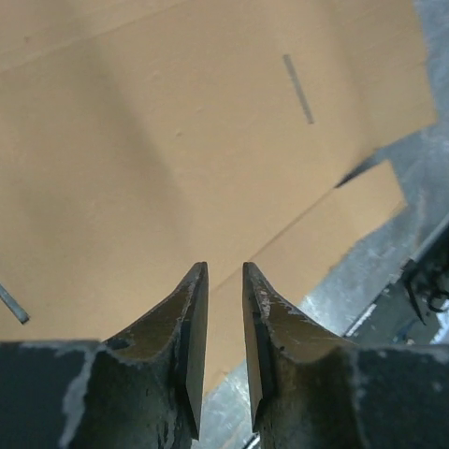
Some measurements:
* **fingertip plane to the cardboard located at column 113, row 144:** 9.8 centimeters.
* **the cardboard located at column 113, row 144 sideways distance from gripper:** Left by 6.5 centimeters.
